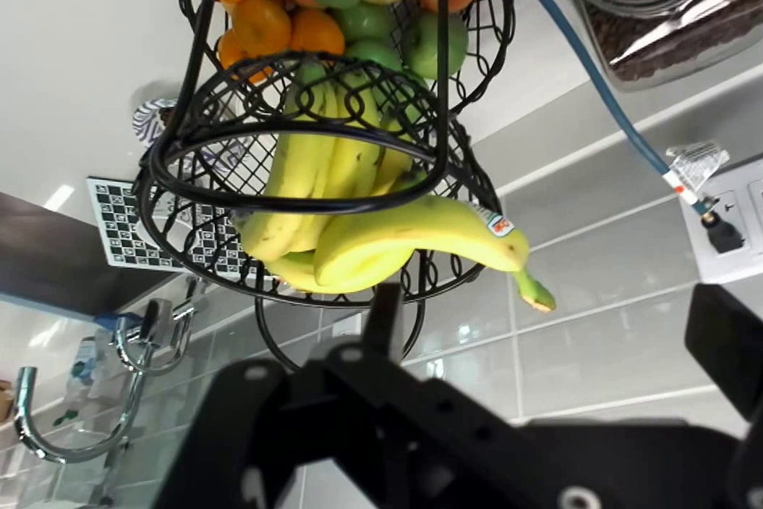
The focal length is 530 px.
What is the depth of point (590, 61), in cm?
41.7
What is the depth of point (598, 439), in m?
0.093
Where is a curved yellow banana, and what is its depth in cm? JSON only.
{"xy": [293, 267], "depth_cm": 43.0}
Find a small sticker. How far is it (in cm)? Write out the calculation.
Pixel: (499, 224)
Endpoints: (478, 205), (507, 233)
Span in the image = sqrt((507 - 478)^2 + (233 - 205)^2) = 40 px
Actual span: about 2.6 cm
Distance from the camera = focal length * actual span / span in the image = 530 * 2.6 / 40 = 34.5 cm
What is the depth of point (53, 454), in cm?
104.4
